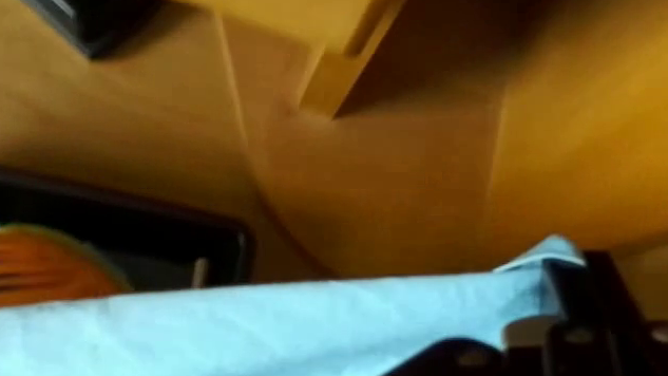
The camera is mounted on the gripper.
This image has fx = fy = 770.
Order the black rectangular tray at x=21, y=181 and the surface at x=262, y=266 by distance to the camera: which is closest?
The black rectangular tray at x=21, y=181
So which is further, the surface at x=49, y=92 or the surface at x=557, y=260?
The surface at x=49, y=92
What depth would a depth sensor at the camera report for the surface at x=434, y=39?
15.8 inches
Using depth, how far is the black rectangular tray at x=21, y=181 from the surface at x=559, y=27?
9.4 inches
